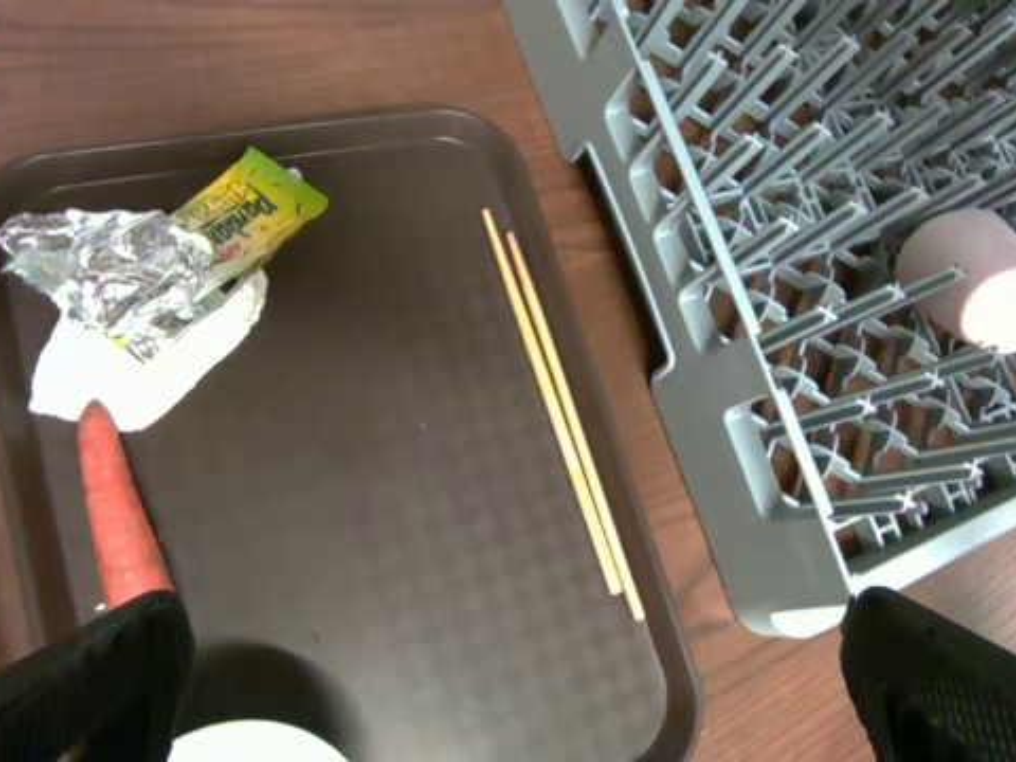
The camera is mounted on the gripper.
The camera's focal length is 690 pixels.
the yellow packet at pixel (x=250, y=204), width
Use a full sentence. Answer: Width-wise, the yellow packet at pixel (x=250, y=204) comes in at 2.3 inches.
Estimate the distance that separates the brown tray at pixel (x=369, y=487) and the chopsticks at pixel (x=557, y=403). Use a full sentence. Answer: The distance from the brown tray at pixel (x=369, y=487) to the chopsticks at pixel (x=557, y=403) is 4.7 inches.
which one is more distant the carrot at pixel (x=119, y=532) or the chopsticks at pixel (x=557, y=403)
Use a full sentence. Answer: Looking at the carrot at pixel (x=119, y=532) and the chopsticks at pixel (x=557, y=403), the one further back is the chopsticks.
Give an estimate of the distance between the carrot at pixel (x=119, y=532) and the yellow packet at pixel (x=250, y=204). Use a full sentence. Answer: The real-world distance between the carrot at pixel (x=119, y=532) and the yellow packet at pixel (x=250, y=204) is approximately 6.9 inches.
